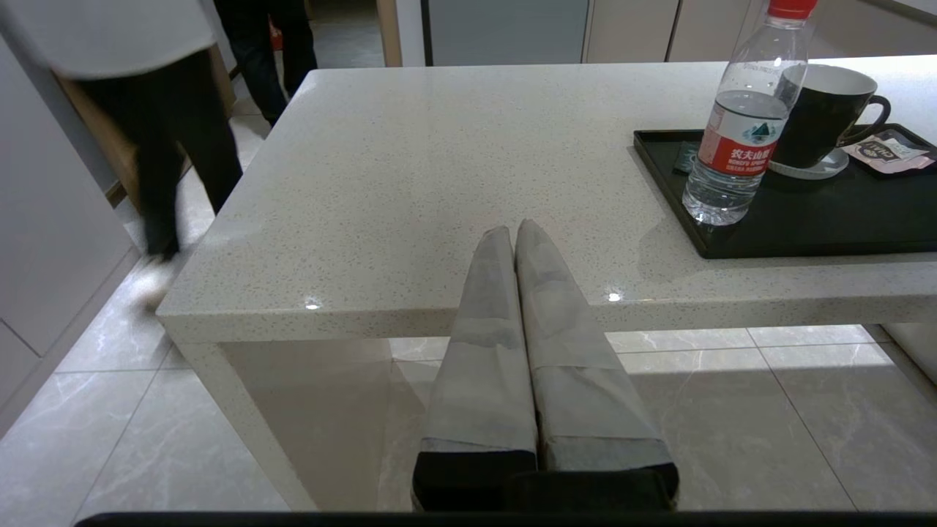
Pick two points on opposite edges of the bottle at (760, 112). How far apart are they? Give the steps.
Physical span ≈ 6.6 cm
Edges: (715, 94), (786, 123)
Apparent span = √((786 - 715)² + (123 - 94)²) = 77 px
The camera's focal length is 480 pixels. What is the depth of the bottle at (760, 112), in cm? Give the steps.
Distance from the camera = focal length × physical span / apparent span = 480 × 6.6 / 77 = 41.1 cm
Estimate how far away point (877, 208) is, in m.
0.528
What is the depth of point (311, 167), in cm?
60.7
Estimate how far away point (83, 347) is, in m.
1.564
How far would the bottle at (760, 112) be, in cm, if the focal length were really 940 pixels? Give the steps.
Distance from the camera = focal length × physical span / apparent span = 940 × 6.6 / 77 = 80.6 cm
